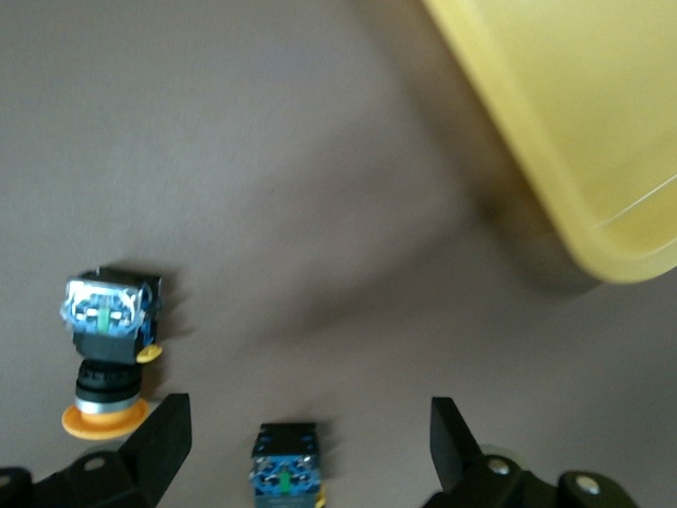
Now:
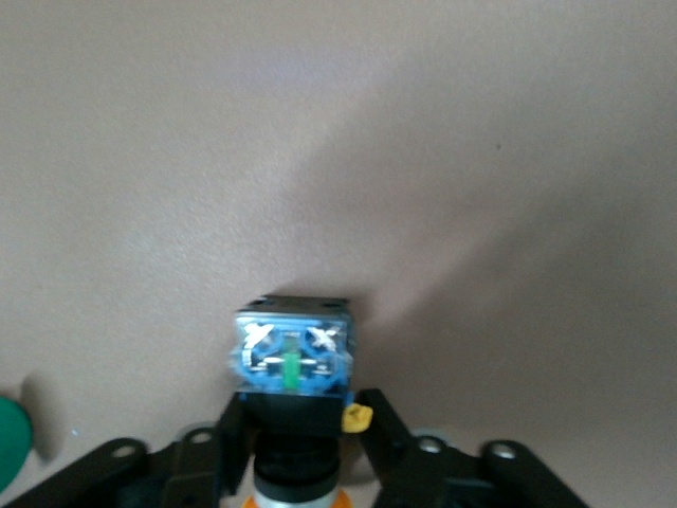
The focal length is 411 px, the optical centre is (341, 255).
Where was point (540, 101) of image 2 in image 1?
[302, 165]
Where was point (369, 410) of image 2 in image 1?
[159, 349]
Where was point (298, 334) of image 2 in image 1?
[109, 297]
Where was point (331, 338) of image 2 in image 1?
[132, 301]
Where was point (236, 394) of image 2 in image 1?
[72, 331]
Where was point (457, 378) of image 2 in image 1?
[234, 336]
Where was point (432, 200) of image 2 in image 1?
[227, 218]
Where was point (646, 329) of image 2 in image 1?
[354, 318]
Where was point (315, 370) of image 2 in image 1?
[119, 322]
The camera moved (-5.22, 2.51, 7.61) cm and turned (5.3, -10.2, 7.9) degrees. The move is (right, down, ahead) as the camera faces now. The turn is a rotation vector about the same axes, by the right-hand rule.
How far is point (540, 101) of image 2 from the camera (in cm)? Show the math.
In image 1: (302, 165)
Lens distortion: small
With the camera's turn undone = (302, 165) rotated by (-5.3, 10.2, -7.9) degrees = (366, 205)
Shift in x = 366 − 540 = -174 px
Pixels from centre = 366 − 341 = 25 px
Depth = (focal length × move right − pixels from centre × move ahead) ÷ shift = (411 × (-5.22) − 25 × 7.61) ÷ (-174) = (-2145.42 − 190.25) ÷ (-174) = -2335.67 ÷ (-174) = 13.4 cm
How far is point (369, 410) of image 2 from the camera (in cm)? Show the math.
In image 1: (159, 349)
Lens distortion: small
With the camera's turn undone = (159, 349) rotated by (-5.3, 10.2, -7.9) degrees = (253, 402)
Shift in x = 253 − 369 = -116 px
Pixels from centre = 253 − 341 = -88 px
Depth = (focal length × move right − pixels from centre × move ahead) ÷ shift = (411 × (-5.22) − (-88) × 7.61) ÷ (-116) = (-2145.42 − (-669.68)) ÷ (-116) = -1475.74 ÷ (-116) = 12.7 cm
